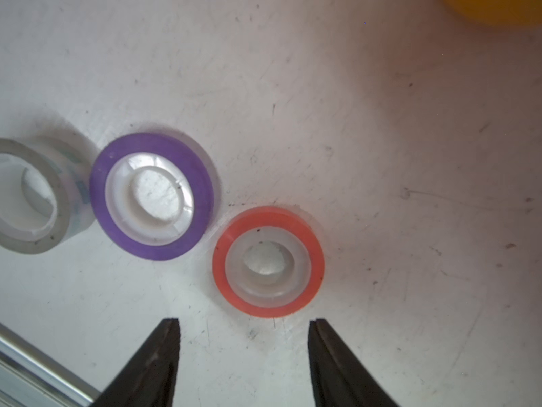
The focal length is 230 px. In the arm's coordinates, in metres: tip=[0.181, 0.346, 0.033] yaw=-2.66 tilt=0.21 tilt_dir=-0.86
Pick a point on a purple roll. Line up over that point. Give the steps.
Purple roll: pixel (142, 154)
Spot straight below the gripper: (253, 301)
Offset right in the picture ≈ -0.048 m
Offset up in the picture ≈ 0.067 m
Picture right, in the arm's axes = (cos(yaw), sin(yaw)) = (cos(-2.66), sin(-2.66)) = (-0.886, -0.463)
Picture up, in the arm's axes = (-sin(yaw), cos(yaw)) = (0.463, -0.886)
Move = offset right · picture right + offset up · picture up = -0.048 · (-0.886, -0.463) + 0.067 · (0.463, -0.886) = (0.074, -0.037) m
Target = tip + move = (0.181, 0.346) + (0.074, -0.037) = (0.255, 0.309) m
Distance to move = √(0.074² + (-0.037)²) = 0.083 m
Lined up to begin with (within 0.02 m)? 0.083 ≥ 0.02, so no
